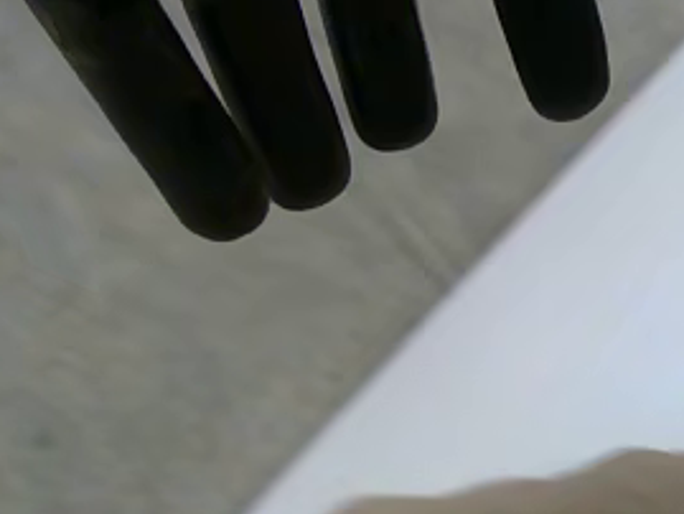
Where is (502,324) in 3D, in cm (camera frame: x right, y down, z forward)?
(7.8, 3.3, 47.8)

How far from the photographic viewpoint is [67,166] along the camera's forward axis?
0.502 metres

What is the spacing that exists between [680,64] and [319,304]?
254 mm

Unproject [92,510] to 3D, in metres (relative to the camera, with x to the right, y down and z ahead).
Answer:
(-0.121, 0.125, 0.510)

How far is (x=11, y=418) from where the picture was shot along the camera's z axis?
0.497m

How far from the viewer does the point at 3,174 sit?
49.2cm

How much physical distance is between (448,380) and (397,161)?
146mm

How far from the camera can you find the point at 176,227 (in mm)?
521

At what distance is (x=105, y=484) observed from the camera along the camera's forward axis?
20.15 inches

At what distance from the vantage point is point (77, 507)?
507 millimetres

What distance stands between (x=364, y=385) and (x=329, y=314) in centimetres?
4.5

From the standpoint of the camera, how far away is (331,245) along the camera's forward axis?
1.809 ft

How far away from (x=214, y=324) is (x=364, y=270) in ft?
0.284

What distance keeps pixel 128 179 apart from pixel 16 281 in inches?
2.77

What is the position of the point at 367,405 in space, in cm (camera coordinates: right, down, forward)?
(1.4, 7.7, 51.6)

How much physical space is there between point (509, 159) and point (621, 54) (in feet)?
0.354

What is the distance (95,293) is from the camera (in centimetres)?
50.9

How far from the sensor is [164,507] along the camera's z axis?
20.51 inches
